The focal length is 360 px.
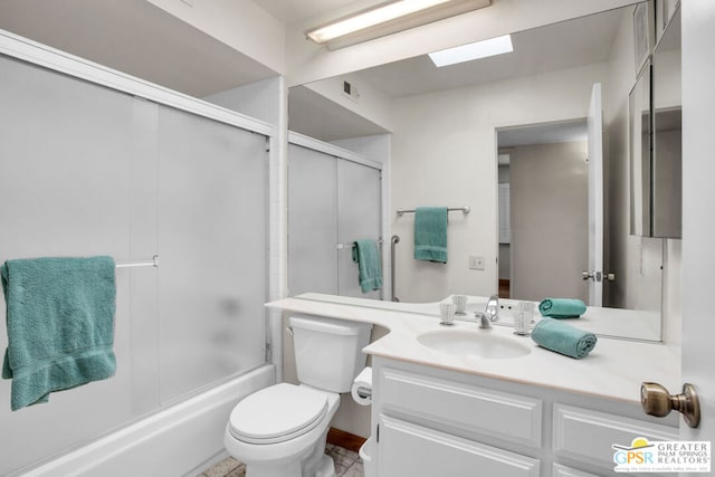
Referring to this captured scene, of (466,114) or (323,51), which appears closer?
(466,114)

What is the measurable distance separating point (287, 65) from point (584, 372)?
83.0 inches

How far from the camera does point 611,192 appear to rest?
1399 millimetres

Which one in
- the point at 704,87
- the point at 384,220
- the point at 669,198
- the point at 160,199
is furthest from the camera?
the point at 384,220

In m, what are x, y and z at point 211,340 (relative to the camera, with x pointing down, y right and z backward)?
(0.53, -0.76, -1.89)

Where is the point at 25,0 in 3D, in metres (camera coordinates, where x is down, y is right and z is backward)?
(-0.94, -1.31, -1.43)

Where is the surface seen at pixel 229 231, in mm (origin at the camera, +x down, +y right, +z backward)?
(-37, -697, -1979)

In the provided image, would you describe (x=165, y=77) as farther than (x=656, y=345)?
Yes

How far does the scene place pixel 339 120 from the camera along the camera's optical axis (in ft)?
7.02

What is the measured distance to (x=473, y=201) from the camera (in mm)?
1693

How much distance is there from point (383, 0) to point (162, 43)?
1101mm

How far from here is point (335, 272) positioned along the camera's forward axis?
2.18 meters

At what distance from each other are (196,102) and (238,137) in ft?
0.99

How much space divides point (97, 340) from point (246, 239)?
883mm

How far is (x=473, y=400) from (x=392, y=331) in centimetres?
46

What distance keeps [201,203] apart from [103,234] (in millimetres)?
470

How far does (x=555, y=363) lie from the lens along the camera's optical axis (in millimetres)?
1158

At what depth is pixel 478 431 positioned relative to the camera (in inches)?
44.1

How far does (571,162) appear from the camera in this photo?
4.75ft

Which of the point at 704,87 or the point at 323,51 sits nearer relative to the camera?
the point at 704,87

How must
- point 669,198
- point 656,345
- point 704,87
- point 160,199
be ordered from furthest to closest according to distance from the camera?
point 160,199 > point 656,345 > point 669,198 > point 704,87

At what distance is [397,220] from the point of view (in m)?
1.91

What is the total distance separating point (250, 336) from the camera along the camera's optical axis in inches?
83.4
